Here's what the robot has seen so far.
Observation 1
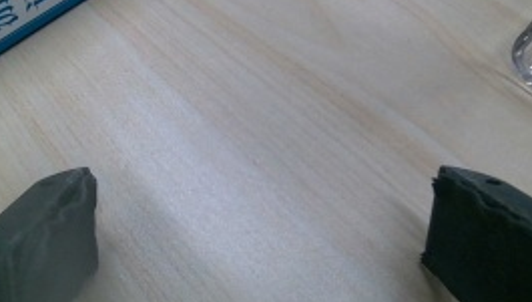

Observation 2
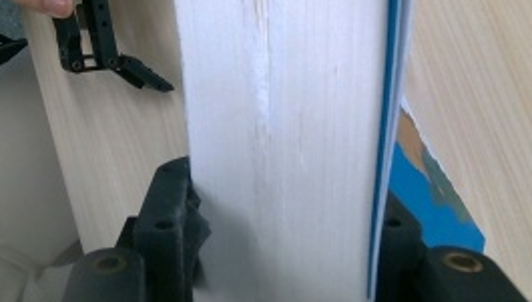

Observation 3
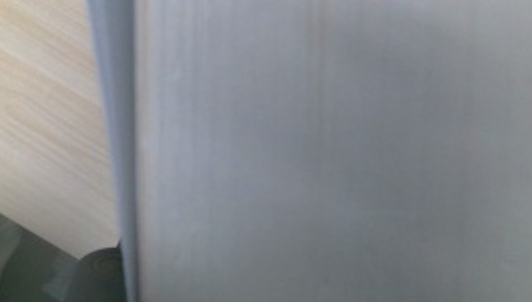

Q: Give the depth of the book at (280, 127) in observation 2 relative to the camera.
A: Around 8 cm
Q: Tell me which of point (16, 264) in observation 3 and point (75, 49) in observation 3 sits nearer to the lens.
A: Point (75, 49) in observation 3
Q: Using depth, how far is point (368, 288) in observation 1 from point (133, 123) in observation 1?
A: Around 7 cm
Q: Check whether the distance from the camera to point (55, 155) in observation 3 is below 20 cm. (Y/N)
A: N
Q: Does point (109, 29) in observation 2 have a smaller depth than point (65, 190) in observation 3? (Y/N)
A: Y
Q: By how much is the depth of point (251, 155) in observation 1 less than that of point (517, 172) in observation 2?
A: 19 cm
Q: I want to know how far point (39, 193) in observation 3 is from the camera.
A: Around 31 cm
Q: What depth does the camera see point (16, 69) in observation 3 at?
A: Around 29 cm
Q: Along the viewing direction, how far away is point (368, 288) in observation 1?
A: Around 10 cm
